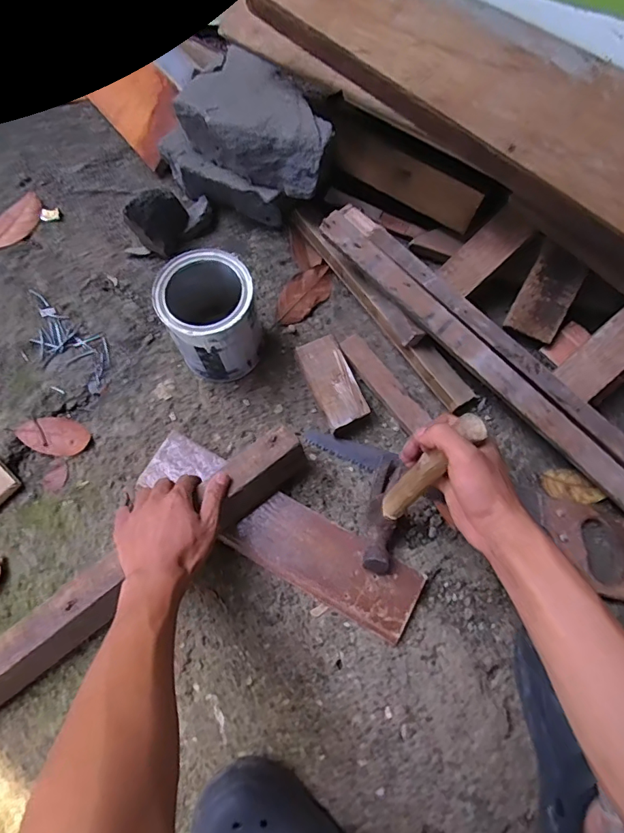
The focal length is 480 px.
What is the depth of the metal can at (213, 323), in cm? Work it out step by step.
Endpoints: (208, 248), (209, 380)
Actual span ≈ 16.2 cm
Span in pixels = √((209 − 208)² + (380 − 248)²) = 132 px
Distance from the camera = focal length × actual span ÷ span in pixels = 480 × 16.2 ÷ 132 = 58.9 cm
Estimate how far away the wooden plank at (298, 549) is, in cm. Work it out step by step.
Endpoints: (152, 459), (412, 612)
Actual span ≈ 35.6 cm
Span in pixels = √((412 − 152)² + (612 − 459)²) = 302 px
Distance from the camera = focal length × actual span ÷ span in pixels = 480 × 35.6 ÷ 302 = 56.6 cm
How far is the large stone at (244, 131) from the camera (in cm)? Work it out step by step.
Endpoints: (180, 91), (321, 172)
Actual span ≈ 20.9 cm
Span in pixels = √((321 − 180)² + (172 − 91)²) = 163 px
Distance from the camera = focal length × actual span ÷ span in pixels = 480 × 20.9 ÷ 163 = 61.5 cm
